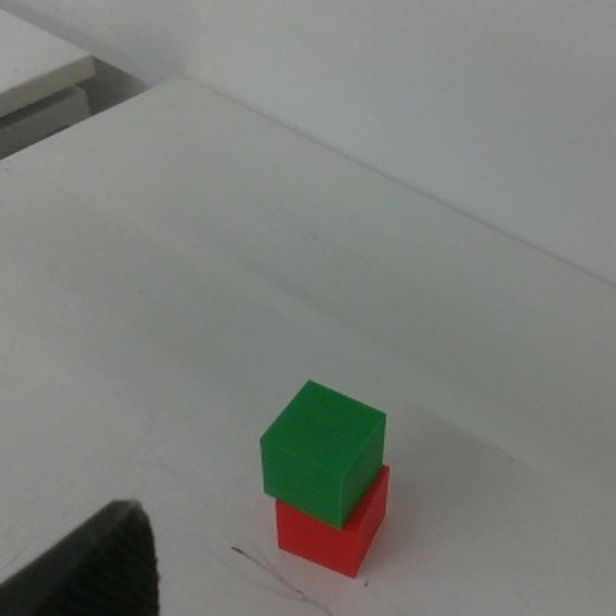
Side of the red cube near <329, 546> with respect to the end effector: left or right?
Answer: Left
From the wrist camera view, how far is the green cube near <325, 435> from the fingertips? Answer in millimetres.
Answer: 310 mm
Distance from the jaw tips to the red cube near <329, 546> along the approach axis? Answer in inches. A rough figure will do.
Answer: 12 in
